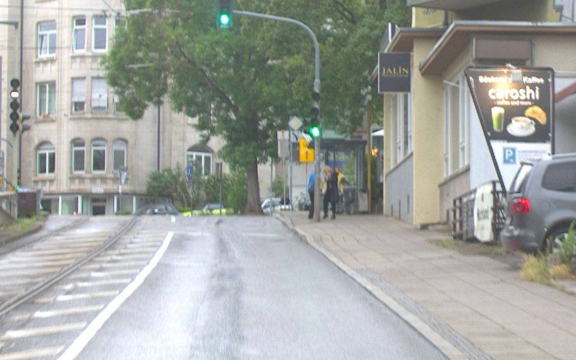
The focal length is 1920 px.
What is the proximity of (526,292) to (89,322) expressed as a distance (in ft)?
21.9

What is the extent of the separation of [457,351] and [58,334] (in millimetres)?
3395

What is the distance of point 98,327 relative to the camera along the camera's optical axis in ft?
56.4

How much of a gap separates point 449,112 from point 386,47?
367 inches

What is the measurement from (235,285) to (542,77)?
34.5 feet

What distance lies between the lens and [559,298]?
2180 cm

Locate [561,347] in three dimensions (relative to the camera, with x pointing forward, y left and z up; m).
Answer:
(16.12, -2.31, -1.40)

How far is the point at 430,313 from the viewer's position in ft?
64.7

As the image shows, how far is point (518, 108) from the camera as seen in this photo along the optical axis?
32489 mm

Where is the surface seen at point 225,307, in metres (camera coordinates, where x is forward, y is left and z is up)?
(19.74, 0.64, -1.31)

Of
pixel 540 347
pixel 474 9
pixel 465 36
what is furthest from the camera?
pixel 474 9

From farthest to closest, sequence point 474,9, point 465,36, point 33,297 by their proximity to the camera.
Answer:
point 474,9, point 465,36, point 33,297

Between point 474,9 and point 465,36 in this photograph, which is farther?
point 474,9

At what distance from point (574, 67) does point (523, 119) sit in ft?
26.8

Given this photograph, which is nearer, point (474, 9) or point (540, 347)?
point (540, 347)

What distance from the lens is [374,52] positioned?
5682 centimetres

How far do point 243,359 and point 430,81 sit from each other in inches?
1412

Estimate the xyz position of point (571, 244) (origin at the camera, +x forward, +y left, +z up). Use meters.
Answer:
(27.09, -4.02, -0.91)

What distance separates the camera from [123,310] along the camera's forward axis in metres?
19.3

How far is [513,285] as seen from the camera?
24.1 meters

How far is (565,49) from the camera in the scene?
132ft

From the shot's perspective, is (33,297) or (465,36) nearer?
(33,297)

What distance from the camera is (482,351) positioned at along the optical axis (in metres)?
15.8
